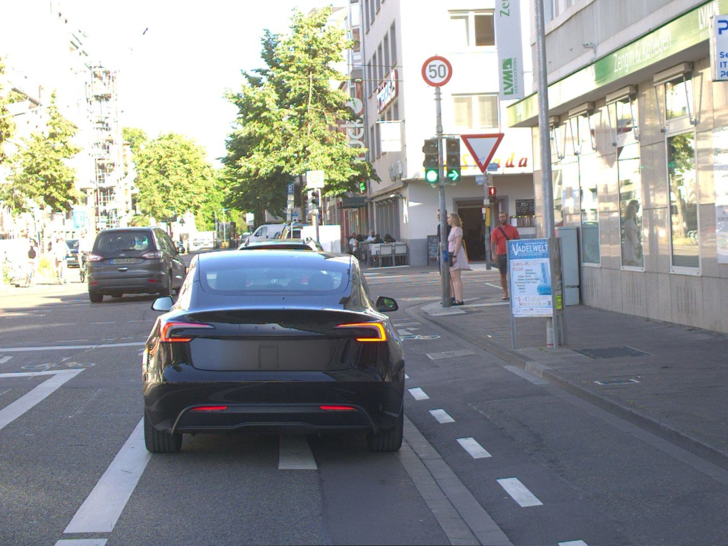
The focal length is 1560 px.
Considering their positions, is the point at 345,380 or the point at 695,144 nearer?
the point at 345,380

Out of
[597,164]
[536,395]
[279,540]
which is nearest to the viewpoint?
[279,540]

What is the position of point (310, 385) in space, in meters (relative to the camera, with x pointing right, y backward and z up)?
(-0.34, -10.09, -0.72)

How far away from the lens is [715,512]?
835cm

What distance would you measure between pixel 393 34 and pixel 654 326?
4735 centimetres

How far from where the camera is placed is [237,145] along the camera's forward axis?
7589 centimetres

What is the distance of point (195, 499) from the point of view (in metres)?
9.50

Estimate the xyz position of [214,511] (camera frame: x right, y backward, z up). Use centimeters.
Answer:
(-87, -902, -137)

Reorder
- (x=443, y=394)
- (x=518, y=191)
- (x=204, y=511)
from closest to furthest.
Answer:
1. (x=204, y=511)
2. (x=443, y=394)
3. (x=518, y=191)

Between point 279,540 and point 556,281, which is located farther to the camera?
point 556,281

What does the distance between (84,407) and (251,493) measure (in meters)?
5.68

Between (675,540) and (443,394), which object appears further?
(443,394)

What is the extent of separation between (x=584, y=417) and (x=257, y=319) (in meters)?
3.56

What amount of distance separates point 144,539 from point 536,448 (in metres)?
3.76

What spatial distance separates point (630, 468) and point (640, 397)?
3210 millimetres

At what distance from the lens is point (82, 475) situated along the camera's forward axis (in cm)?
1044

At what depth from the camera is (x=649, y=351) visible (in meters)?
17.5

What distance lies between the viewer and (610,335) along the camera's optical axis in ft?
66.0

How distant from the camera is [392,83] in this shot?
69677 millimetres

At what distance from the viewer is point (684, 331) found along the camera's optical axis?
20.0 meters

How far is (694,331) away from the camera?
19.7 meters

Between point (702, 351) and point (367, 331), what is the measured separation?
7653mm

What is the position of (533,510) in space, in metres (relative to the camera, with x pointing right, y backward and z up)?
(0.96, -8.78, -1.33)
